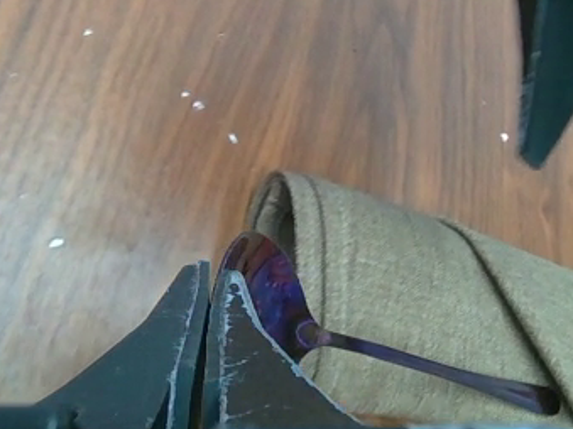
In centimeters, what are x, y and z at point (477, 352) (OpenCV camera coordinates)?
(7.4, 5.3, 26.3)

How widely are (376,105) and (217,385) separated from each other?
0.825 feet

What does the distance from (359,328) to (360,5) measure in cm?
18.0

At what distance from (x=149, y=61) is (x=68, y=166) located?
59 mm

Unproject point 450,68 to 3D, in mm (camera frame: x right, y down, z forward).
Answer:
(88, -79, 357)

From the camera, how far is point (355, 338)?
0.232 m

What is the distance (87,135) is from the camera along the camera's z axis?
23.7cm

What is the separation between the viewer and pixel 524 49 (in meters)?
0.233

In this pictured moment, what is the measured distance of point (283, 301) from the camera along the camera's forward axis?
16.9 centimetres

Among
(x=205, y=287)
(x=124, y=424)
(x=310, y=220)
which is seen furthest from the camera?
(x=310, y=220)

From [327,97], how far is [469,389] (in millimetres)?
138

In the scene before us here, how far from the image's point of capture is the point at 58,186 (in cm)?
22.6

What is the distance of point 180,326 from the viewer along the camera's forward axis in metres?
0.106

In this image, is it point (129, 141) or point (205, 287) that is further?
point (129, 141)

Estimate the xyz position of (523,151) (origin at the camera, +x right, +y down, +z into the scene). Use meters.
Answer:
(0.090, -0.024, 0.255)

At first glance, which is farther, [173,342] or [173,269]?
[173,269]

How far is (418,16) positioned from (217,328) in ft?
0.964

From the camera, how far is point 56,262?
218 millimetres

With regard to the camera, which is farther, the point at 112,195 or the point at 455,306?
the point at 455,306

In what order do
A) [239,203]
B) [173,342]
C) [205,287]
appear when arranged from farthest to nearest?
[239,203]
[205,287]
[173,342]

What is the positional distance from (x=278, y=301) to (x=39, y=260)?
9.3 cm

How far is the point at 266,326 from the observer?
6.34 inches

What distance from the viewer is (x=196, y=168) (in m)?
0.256
